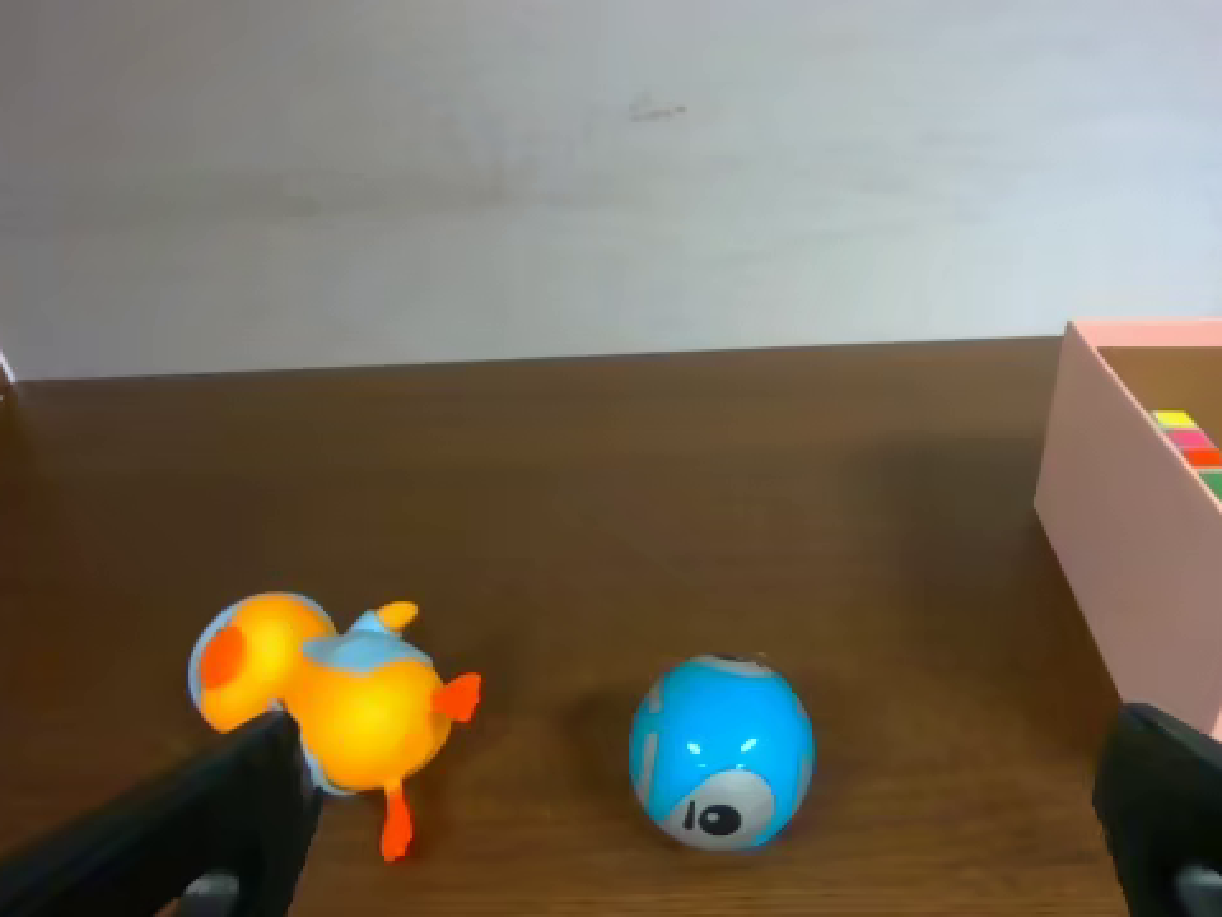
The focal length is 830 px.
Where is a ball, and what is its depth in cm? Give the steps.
Location: (719, 727)
Edge pixels: (721, 655), (721, 849)
Span in the image = 849 - 655 = 194 px
True span ~ 5.7 cm
Distance = focal length * true span / span in the image = 830 * 5.7 / 194 = 24.4 cm
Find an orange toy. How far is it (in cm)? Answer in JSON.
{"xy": [362, 691], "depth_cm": 27.1}
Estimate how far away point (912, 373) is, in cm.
57.5
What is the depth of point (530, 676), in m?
0.34
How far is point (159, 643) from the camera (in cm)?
36.7
